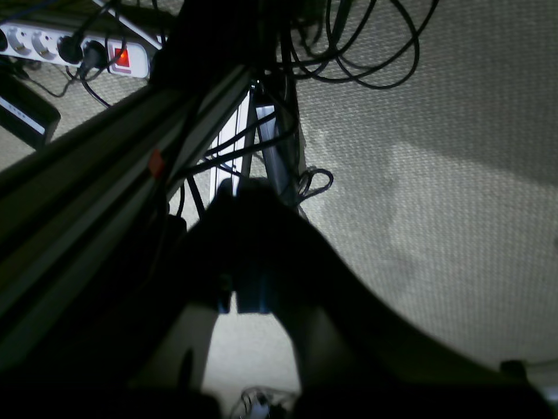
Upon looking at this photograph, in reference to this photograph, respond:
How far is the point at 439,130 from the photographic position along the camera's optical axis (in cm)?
34.3

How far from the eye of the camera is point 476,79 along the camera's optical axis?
12.27 inches

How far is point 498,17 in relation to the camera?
283 mm

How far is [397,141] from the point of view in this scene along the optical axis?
0.35m

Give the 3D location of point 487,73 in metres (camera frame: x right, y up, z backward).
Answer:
(0.190, 0.124, -0.308)

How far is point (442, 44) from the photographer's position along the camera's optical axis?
298 mm

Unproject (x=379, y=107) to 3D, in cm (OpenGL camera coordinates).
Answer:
(10.1, 10.4, -33.6)

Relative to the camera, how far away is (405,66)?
0.31m

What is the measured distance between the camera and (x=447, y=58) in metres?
0.30

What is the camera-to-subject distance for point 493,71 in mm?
306

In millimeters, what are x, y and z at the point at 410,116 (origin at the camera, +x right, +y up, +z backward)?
(133, 95, -338)

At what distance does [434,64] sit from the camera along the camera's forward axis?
307mm
